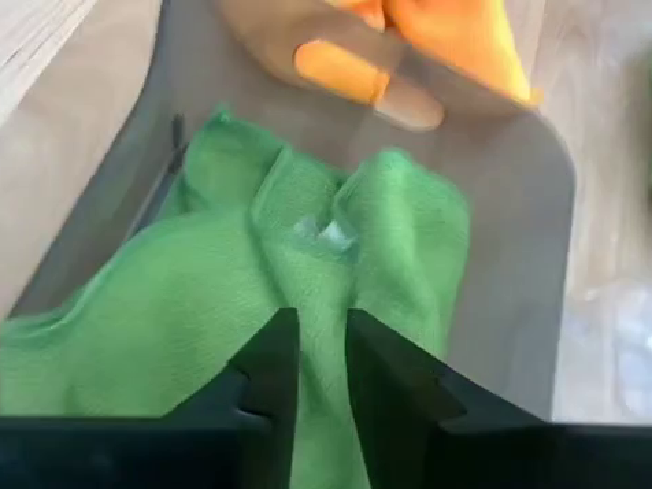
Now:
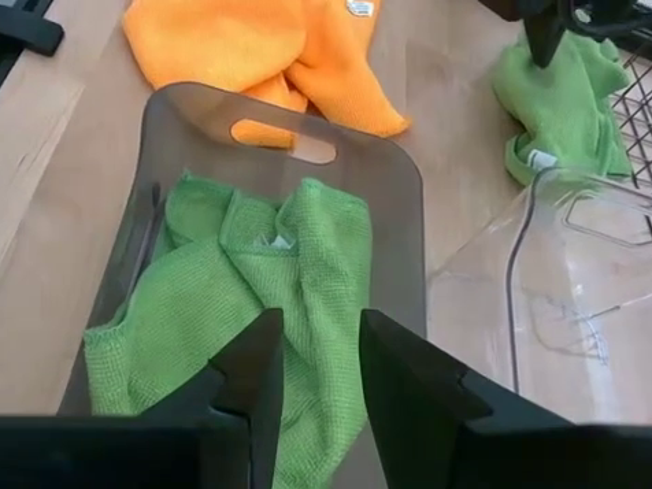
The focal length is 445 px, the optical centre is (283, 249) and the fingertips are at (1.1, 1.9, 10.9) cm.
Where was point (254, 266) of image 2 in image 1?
[289, 262]
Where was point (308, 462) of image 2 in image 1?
out of view
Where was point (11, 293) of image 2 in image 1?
out of view
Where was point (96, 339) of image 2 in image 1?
[19, 338]
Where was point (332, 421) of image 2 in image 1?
out of view
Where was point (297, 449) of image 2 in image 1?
out of view
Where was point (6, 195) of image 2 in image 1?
out of view
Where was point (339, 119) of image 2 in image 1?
[455, 68]
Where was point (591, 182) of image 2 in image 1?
out of view
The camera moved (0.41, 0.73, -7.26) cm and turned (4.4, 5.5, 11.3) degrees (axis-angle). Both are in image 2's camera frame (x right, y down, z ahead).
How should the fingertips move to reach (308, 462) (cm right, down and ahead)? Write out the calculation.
Match in image 1: out of view, so can't triangulate
Estimated depth ≈ 18.1 cm
Right of the camera = (x − centre x) × depth / focal length = (308 − 283) × 18.1 / 445 = 1.0 cm
Down from the camera = (y − centre y) × depth / focal length = (462 − 249) × 18.1 / 445 = 8.7 cm
Offset = (right, down, depth) − fingertips = (1.0, 8.7, 18.1) − (1.1, 1.9, 10.9) = (-0.1, 6.8, 7.2) cm
Is that point where the fingertips would close? no
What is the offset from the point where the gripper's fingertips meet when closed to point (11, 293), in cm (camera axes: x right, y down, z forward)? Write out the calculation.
Match in image 1: out of view, so can't triangulate
Estimated depth ≈ 22.4 cm
Right of the camera = (x − centre x) × depth / focal length = (11 − 283) × 22.4 / 445 = -13.7 cm
Down from the camera = (y − centre y) × depth / focal length = (293 − 249) × 22.4 / 445 = 2.2 cm
Offset = (right, down, depth) − fingertips = (-13.7, 2.2, 22.4) − (1.1, 1.9, 10.9) = (-14.8, 0.3, 11.5) cm
Is that point where the fingertips would close? no
